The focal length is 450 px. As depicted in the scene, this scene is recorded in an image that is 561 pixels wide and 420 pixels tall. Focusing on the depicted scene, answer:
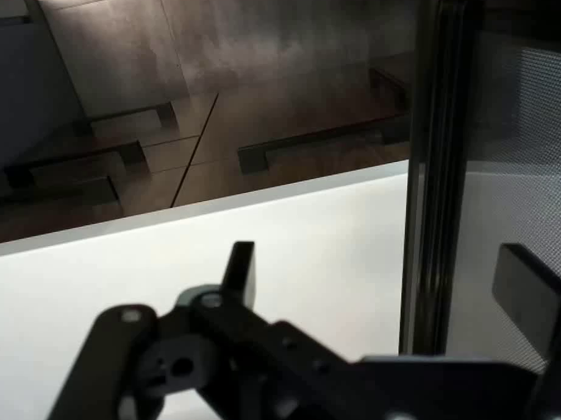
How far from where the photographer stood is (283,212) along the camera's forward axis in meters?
0.48

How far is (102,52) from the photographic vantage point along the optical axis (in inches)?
48.38

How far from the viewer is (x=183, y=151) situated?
2.410 feet

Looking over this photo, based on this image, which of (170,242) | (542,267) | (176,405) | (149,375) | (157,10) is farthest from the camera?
(157,10)

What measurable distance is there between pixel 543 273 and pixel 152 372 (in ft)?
0.37

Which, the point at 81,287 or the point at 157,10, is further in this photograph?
the point at 157,10

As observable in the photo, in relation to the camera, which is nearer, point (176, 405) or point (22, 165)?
point (176, 405)

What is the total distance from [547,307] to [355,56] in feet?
4.05

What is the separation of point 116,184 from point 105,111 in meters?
0.75

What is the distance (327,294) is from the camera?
1.725 feet

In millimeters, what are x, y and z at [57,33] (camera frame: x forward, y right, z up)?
(1201, -592, 468)

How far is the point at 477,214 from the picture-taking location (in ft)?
0.94

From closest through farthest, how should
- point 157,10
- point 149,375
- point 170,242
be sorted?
point 149,375 < point 170,242 < point 157,10

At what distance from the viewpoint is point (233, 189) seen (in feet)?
1.76

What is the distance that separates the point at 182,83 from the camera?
1.27 m

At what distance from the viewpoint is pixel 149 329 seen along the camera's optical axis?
0.10 m

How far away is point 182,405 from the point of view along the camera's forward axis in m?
0.58

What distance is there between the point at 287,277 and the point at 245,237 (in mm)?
70

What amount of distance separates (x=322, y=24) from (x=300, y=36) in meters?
0.07

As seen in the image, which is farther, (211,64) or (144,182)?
(211,64)

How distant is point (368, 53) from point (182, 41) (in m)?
0.52

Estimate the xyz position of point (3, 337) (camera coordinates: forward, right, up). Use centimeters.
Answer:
(53.0, -32.4, -15.0)

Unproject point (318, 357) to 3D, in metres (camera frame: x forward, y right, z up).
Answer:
(0.087, 0.007, -0.029)
